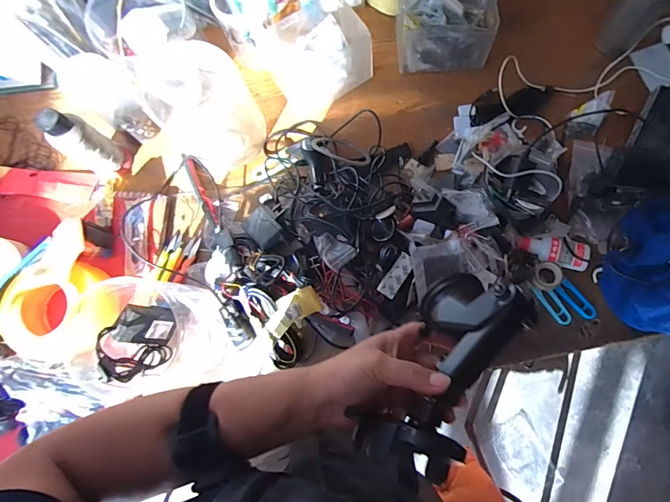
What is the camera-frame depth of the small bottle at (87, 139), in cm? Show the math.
Edges: (37, 113), (121, 170)
Physical size across the line of sight ≈ 13.7 cm
Apparent size = √((121 - 37)² + (170 - 113)²) = 102 px
Focal length ≈ 400 px
Depth = focal length · physical size / apparent size = 400 · 13.7 / 102 = 53.7 cm
